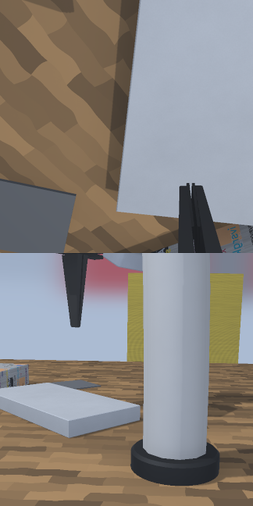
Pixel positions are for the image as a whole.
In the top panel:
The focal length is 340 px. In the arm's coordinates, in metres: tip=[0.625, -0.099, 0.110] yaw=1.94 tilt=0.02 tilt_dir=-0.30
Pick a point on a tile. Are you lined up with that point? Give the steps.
Tile: at (17, 215)
Going straight down, the gripper lands at: (178, 70)
Gap right in the image ≈ -0.146 m
Gap up in the image ≈ -0.157 m
Image right, in the arm's axes = (cos(yaw), sin(yaw)) = (cos(1.94), sin(1.94)) = (-0.361, 0.933)
Image up, in the arm's axes = (-sin(yaw), cos(yaw)) = (-0.933, -0.361)
Move = gap right · image right + gap up · image up = -0.146 · (-0.361, 0.933) + (-0.157) · (-0.933, -0.361) = (0.199, -0.080) m
Target = tip + move = (0.625, -0.099) + (0.199, -0.080) = (0.824, -0.179) m
Distance to move = √(0.199² + (-0.080)²) = 0.214 m
Lined up (within 0.02 m)? 0.214 ≥ 0.02, so no
